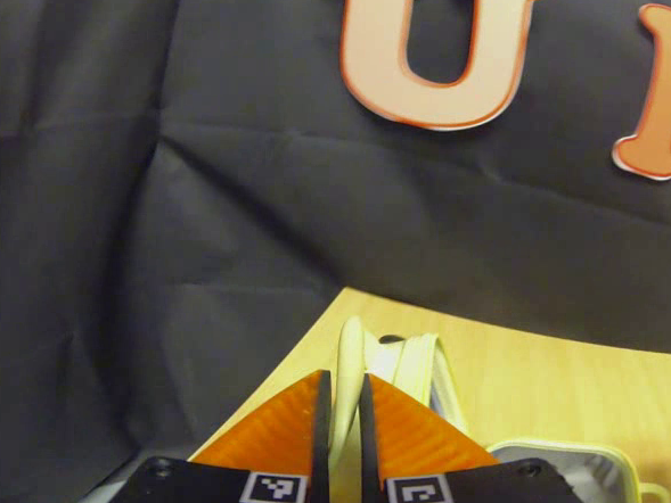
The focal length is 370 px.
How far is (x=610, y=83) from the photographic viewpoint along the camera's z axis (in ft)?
1.206

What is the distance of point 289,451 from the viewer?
89 mm

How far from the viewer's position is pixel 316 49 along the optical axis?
50.6 cm

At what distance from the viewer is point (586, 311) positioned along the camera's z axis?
56.9 centimetres

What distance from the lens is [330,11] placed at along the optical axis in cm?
46.4

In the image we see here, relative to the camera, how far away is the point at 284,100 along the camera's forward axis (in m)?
0.565

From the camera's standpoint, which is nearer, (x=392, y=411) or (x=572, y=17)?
(x=392, y=411)

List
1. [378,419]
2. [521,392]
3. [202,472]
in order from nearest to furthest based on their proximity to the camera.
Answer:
[202,472]
[378,419]
[521,392]

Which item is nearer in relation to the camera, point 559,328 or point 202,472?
point 202,472

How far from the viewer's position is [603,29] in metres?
0.330

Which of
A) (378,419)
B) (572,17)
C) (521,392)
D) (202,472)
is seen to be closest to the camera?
(202,472)

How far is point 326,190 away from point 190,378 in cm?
59.5

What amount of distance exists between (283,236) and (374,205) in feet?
0.643

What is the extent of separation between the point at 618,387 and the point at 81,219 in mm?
1028

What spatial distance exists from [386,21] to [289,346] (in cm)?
73.6

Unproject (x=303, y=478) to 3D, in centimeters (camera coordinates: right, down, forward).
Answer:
(-0.8, 6.3, 7.2)

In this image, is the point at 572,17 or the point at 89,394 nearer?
the point at 572,17

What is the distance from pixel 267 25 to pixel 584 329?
87.6cm

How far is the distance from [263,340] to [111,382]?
390 mm

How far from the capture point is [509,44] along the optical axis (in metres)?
0.387

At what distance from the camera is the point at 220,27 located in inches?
20.27

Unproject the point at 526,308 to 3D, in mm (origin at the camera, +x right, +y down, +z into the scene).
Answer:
(361, 132, 619)

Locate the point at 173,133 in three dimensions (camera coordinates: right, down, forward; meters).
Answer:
(-0.316, -0.251, 0.620)
